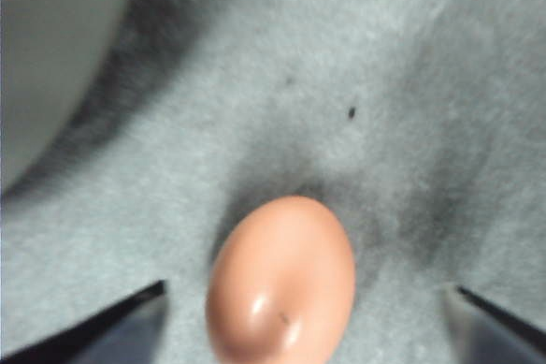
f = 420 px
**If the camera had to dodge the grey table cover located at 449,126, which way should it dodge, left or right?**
left

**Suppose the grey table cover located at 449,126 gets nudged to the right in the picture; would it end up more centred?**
no

